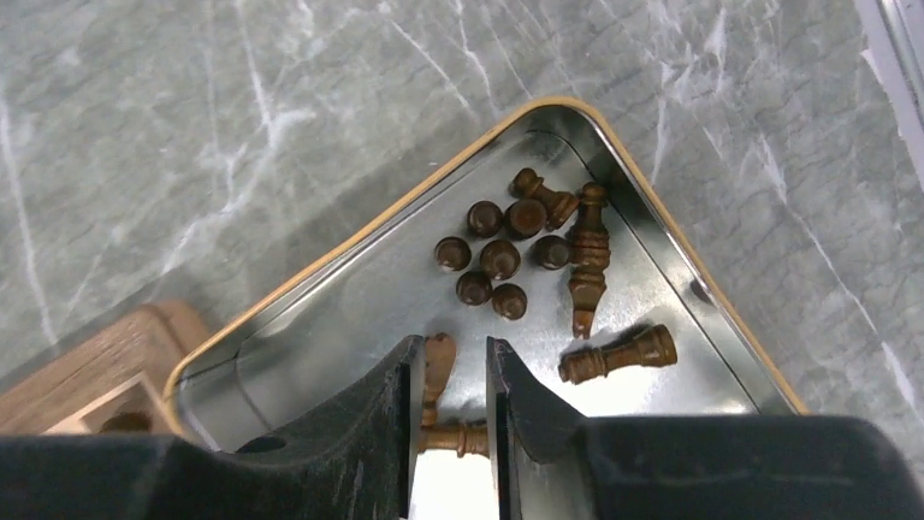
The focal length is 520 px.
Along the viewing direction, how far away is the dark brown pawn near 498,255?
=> Around 216 mm.
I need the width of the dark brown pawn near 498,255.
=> Maybe 17 mm.
